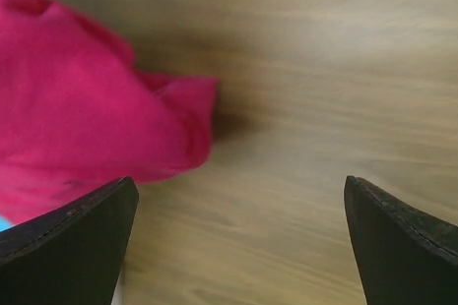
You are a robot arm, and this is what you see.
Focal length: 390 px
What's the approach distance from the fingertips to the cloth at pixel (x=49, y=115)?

0.041 m

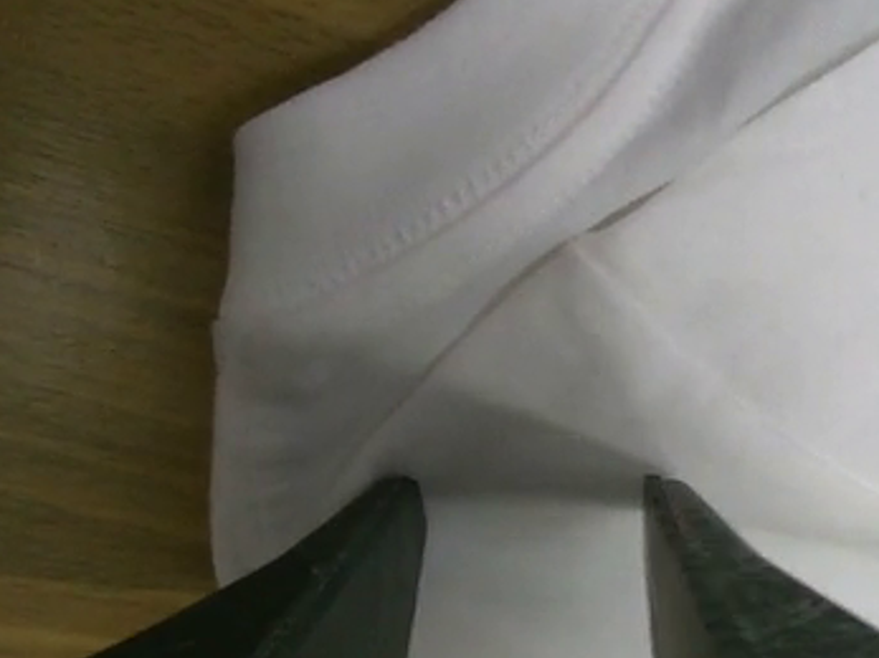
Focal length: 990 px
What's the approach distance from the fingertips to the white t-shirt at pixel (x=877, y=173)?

0.039 m

